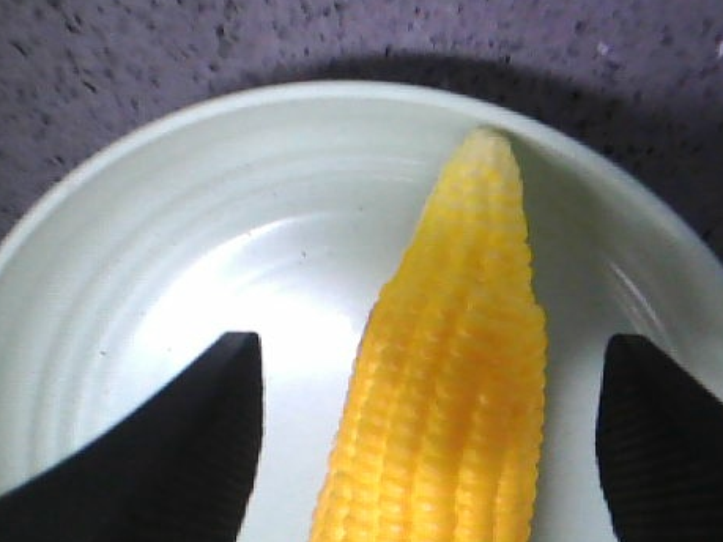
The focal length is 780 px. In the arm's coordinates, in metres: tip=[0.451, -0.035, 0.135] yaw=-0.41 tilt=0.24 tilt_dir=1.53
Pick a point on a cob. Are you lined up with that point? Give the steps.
Cob: at (429, 489)
Going straight down, the gripper lands at: (445, 337)
Gap right in the image ≈ -0.002 m
Gap up in the image ≈ -0.025 m
Image right, in the arm's axes = (cos(yaw), sin(yaw)) = (cos(-0.41), sin(-0.41)) = (0.917, -0.399)
Image up, in the arm's axes = (-sin(yaw), cos(yaw)) = (0.399, 0.917)
Move = gap right × image right + gap up × image up = -0.002 × (0.917, -0.399) + (-0.025) × (0.399, 0.917) = (-0.012, -0.022) m
New position = tip + move = (0.451, -0.035) + (-0.012, -0.022) = (0.439, -0.057) m
Distance to move = √((-0.012)² + (-0.022)²) = 0.025 m
Lined up (within 0.02 m)? 0.025 ≥ 0.02, so no
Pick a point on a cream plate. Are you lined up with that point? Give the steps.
Cream plate: at (257, 211)
Going straight down, the gripper lands at: (445, 337)
Gap right in the image ≈ -0.047 m
Gap up in the image ≈ 0.017 m
Image right, in the arm's axes = (cos(yaw), sin(yaw)) = (cos(-0.41), sin(-0.41)) = (0.917, -0.399)
Image up, in the arm's axes = (-sin(yaw), cos(yaw)) = (0.399, 0.917)
Move = gap right × image right + gap up × image up = -0.047 × (0.917, -0.399) + 0.017 × (0.399, 0.917) = (-0.036, 0.034) m
New position = tip + move = (0.451, -0.035) + (-0.036, 0.034) = (0.415, -0.001) m
Distance to move = √((-0.036)² + 0.034²) = 0.050 m
Lined up (within 0.02 m)? 0.050 ≥ 0.02, so no
